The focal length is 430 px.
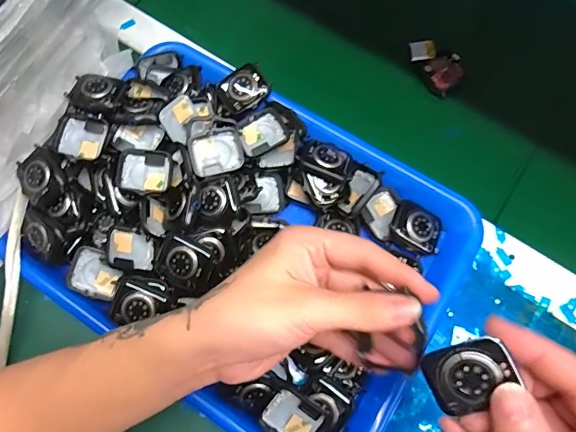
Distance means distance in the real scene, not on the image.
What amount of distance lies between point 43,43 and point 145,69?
0.107 metres

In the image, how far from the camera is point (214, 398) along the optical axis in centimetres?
30.8

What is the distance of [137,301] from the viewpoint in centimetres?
30.7

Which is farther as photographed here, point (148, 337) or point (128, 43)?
point (128, 43)

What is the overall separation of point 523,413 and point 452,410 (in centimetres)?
3.0

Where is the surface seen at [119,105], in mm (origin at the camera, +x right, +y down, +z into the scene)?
(-140, -91, 343)

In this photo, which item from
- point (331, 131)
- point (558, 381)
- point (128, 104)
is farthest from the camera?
point (331, 131)

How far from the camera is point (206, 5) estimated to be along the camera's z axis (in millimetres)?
440

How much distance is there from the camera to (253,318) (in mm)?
229

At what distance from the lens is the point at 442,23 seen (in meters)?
0.921

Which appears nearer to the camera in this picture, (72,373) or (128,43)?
(72,373)

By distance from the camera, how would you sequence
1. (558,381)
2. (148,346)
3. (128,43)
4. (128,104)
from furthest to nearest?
1. (128,43)
2. (128,104)
3. (148,346)
4. (558,381)

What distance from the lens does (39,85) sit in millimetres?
307

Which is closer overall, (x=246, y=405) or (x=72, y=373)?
(x=72, y=373)

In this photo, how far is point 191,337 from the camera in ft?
0.758

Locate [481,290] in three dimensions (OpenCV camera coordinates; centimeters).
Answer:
(15.3, 6.1, 37.6)

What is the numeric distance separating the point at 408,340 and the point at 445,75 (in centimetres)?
28.8

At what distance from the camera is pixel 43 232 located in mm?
318

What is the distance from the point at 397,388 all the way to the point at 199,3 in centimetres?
39.9

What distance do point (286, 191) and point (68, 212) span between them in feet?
0.596

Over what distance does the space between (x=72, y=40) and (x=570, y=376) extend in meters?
0.361

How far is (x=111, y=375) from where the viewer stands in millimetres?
241

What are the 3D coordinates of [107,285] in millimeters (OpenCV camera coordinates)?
(-147, 57, 332)
